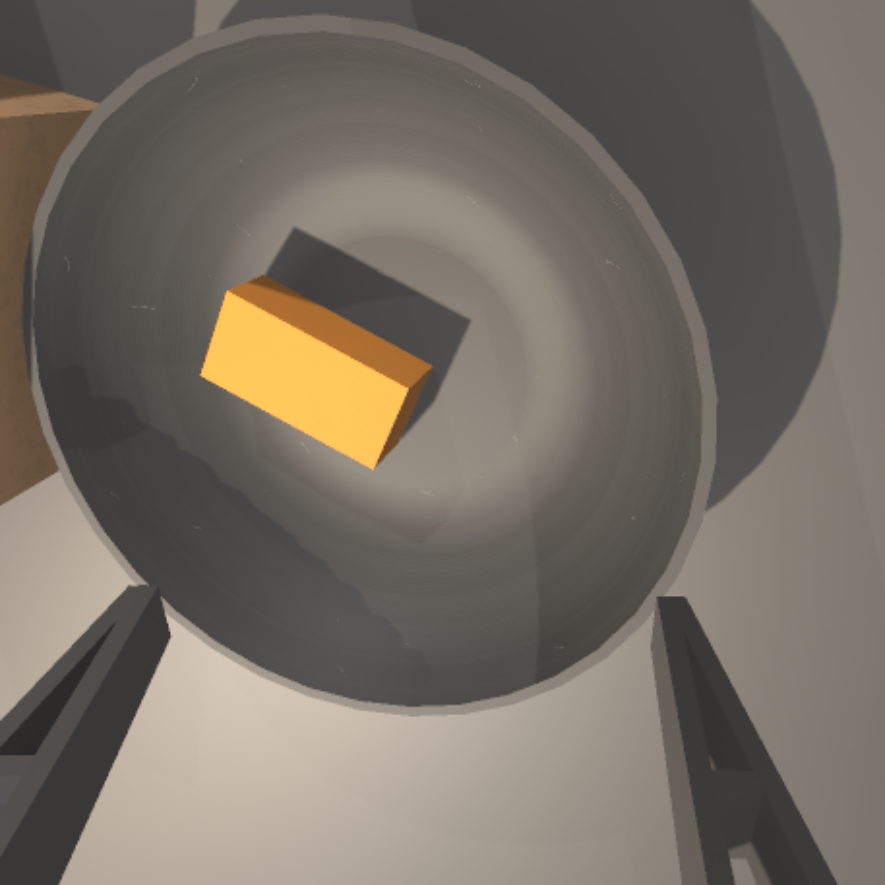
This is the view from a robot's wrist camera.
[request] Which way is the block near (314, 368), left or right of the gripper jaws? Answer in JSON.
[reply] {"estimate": "left"}
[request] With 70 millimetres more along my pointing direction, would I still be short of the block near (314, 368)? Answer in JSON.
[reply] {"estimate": true}
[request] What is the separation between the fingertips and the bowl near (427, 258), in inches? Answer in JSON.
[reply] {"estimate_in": 4.9}
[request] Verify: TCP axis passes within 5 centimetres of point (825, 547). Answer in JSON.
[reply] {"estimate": false}
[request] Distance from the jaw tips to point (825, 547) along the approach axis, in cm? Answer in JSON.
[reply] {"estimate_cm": 9.4}
